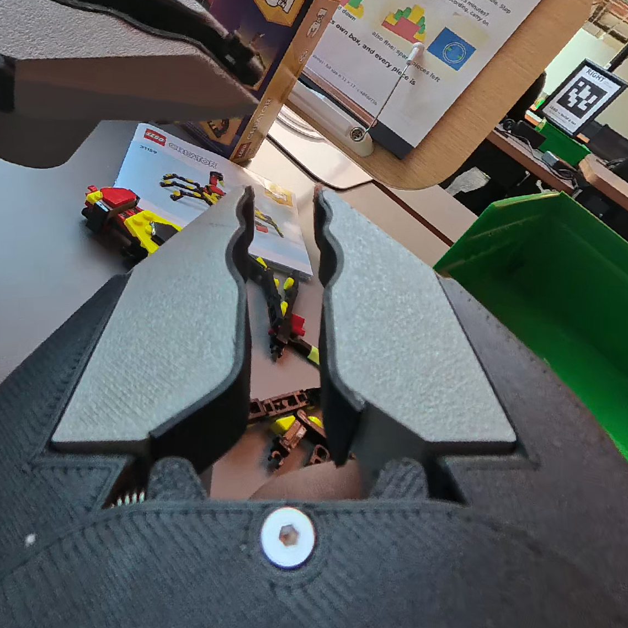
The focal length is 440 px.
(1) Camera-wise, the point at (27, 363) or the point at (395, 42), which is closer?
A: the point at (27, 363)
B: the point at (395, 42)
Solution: A
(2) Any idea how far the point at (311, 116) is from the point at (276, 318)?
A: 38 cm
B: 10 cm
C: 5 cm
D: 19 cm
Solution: D
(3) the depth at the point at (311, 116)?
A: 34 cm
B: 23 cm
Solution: A
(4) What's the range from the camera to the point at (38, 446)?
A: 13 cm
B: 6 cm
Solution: B
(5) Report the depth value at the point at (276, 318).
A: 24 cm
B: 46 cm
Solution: A
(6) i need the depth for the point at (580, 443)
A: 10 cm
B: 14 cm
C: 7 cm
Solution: C
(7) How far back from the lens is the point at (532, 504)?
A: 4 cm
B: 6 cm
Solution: B
